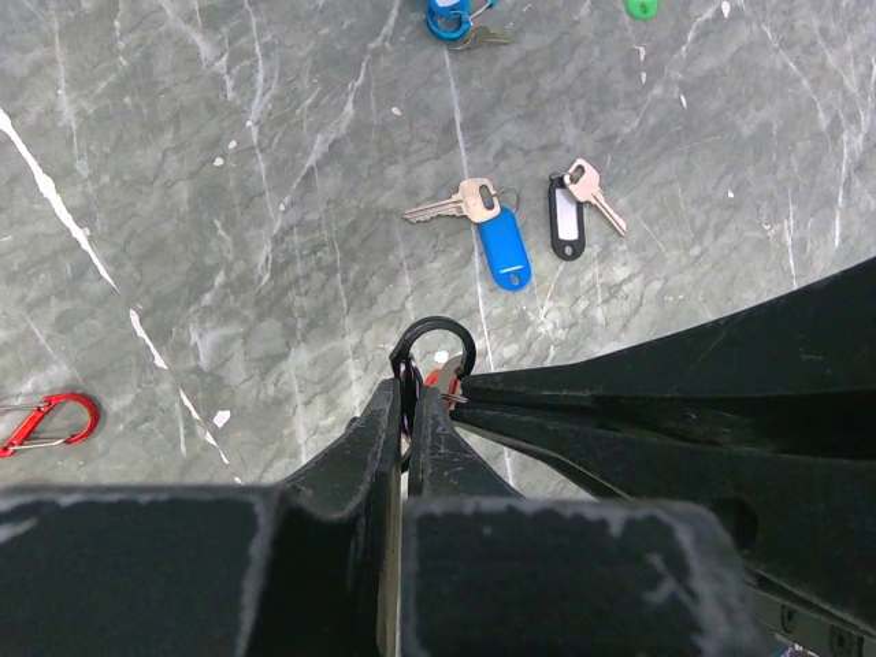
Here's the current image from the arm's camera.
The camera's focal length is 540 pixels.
If the blue-tagged key at column 500, row 233 and the red carabiner clip at column 41, row 409 swapped places, would the blue-tagged key at column 500, row 233 end up farther left in the picture?

Yes

When passing the blue-tagged key at column 500, row 233 over to the red carabiner clip at column 41, row 409, does the object travel leftward in the photo?

Yes

